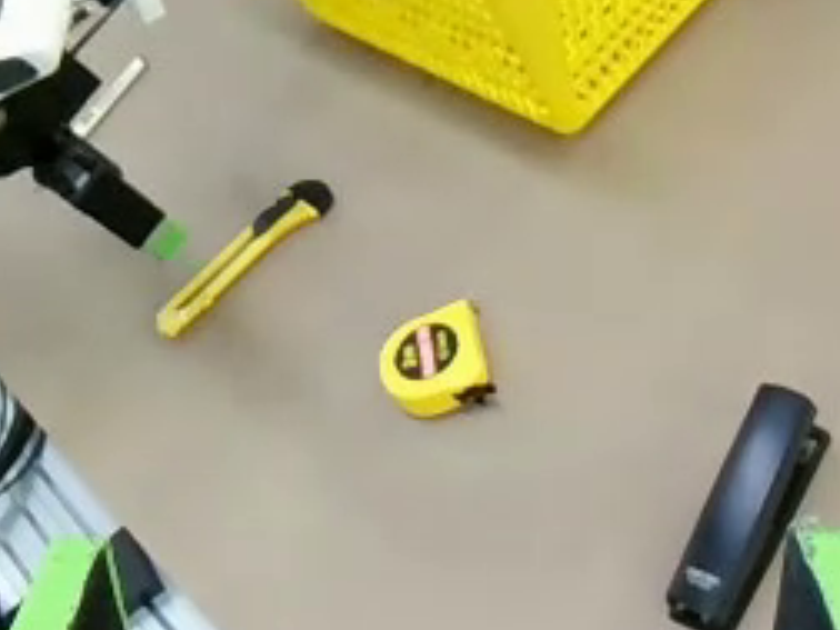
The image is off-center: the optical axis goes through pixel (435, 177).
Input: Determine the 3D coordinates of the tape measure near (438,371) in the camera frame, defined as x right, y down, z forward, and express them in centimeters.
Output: (0.3, 10.3, 65.4)
